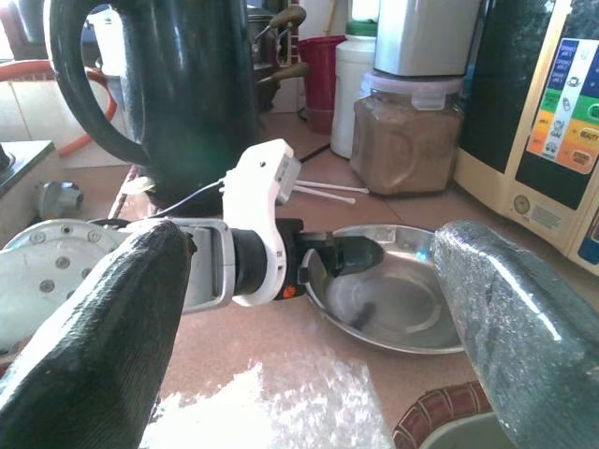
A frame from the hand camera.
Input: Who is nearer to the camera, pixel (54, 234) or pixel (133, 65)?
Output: pixel (54, 234)
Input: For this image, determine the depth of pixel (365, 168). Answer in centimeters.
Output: 49.6
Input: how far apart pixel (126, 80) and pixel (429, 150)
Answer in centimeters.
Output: 35.3
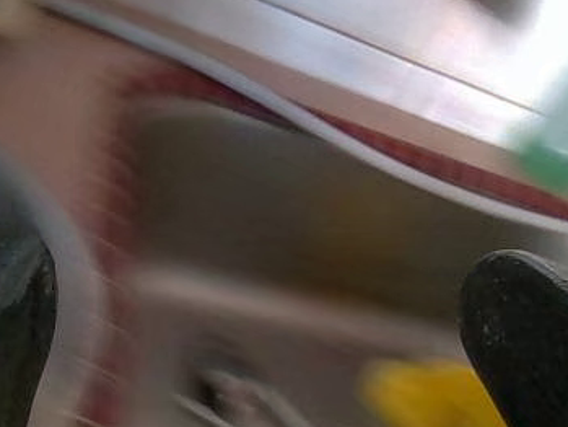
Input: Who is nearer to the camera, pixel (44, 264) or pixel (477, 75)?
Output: pixel (44, 264)
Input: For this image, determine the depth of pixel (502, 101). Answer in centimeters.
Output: 54.8
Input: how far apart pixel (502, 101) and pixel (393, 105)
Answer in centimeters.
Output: 9.3
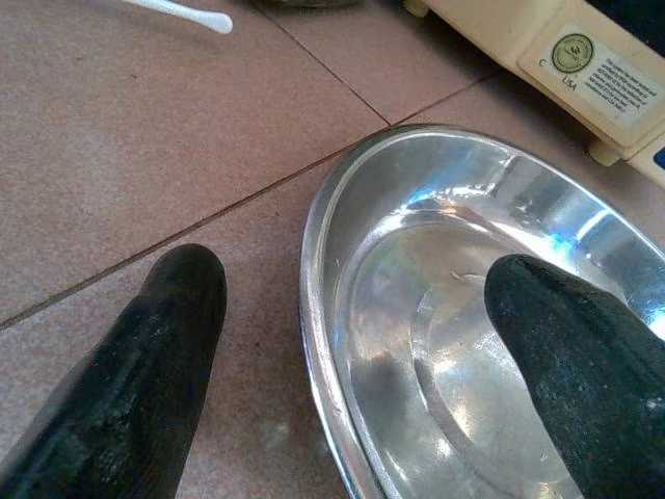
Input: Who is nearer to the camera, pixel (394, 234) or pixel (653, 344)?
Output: pixel (653, 344)
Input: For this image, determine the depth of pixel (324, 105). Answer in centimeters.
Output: 18.4
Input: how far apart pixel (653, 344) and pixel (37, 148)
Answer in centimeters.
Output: 15.1
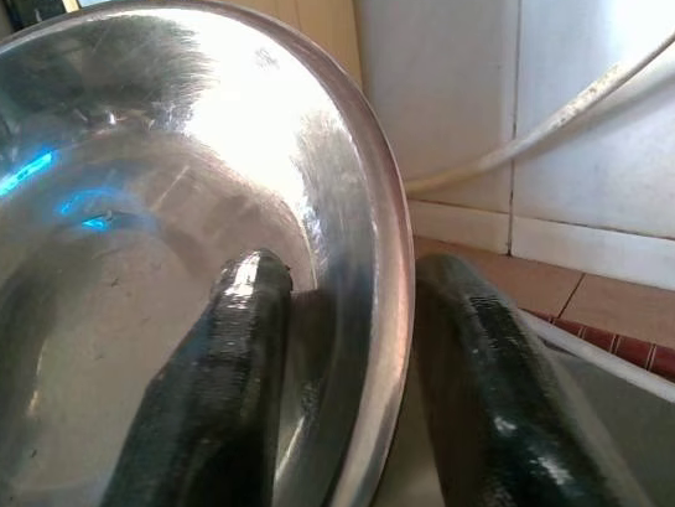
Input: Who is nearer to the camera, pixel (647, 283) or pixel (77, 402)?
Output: pixel (77, 402)
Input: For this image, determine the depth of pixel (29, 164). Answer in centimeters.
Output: 16.5
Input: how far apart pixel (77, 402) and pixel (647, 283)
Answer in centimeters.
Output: 36.5
